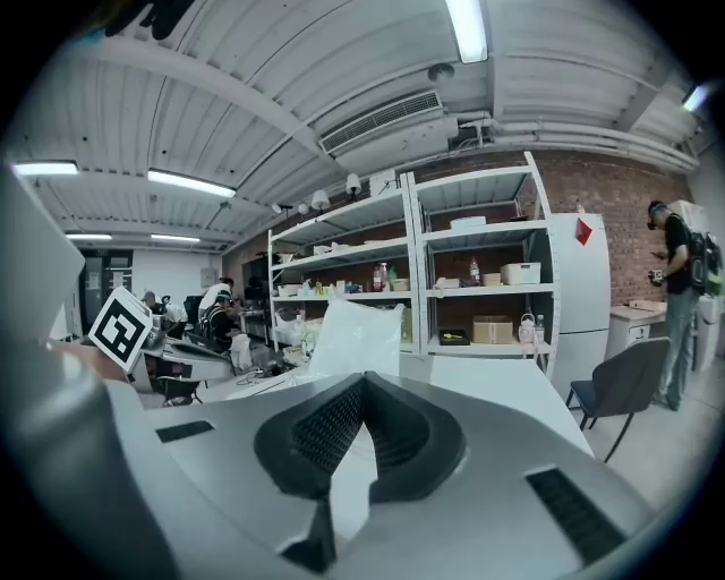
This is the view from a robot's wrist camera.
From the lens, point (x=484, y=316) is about 1.28 meters away.
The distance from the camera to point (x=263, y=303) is 2.77 meters.
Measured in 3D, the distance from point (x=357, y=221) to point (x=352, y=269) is 0.64 meters.
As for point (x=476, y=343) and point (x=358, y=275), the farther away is point (x=358, y=275).
